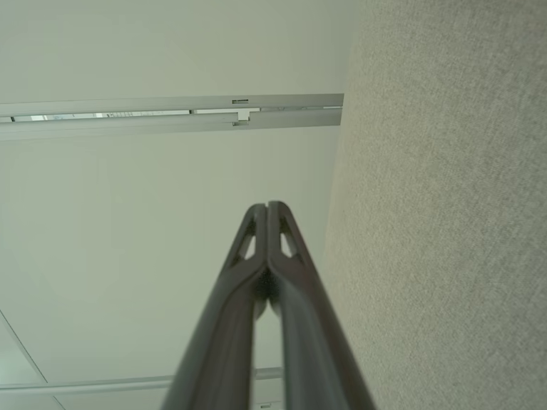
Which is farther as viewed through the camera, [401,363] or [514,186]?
[401,363]

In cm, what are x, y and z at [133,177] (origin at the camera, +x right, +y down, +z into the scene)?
(-30.8, -6.0, 75.6)

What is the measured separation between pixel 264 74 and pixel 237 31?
0.316 ft

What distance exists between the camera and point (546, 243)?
6.01 inches

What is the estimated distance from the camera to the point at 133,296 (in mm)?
906

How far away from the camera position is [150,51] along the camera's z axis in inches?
24.88

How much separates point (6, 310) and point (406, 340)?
1034 mm

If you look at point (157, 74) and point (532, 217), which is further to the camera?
point (157, 74)

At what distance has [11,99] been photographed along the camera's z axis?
0.637m

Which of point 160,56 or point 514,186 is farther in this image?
point 160,56

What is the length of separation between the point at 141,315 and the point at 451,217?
913 mm

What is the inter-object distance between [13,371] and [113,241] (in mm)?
605

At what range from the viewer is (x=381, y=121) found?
29.1 centimetres

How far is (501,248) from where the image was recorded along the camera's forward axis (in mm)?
177

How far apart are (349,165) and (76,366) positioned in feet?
3.517

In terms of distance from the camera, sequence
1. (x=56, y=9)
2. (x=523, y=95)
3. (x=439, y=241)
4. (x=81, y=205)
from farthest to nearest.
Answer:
1. (x=81, y=205)
2. (x=56, y=9)
3. (x=439, y=241)
4. (x=523, y=95)

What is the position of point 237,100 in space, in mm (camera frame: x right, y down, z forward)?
(-73, -212, 706)

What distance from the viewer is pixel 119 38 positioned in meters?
0.607

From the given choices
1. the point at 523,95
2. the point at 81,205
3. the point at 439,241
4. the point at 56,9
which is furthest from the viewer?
the point at 81,205

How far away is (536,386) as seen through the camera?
0.165 meters

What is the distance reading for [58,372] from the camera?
1.054m

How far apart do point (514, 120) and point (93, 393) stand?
52.37 inches

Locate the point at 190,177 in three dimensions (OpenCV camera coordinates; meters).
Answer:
(-0.186, -0.060, 0.779)
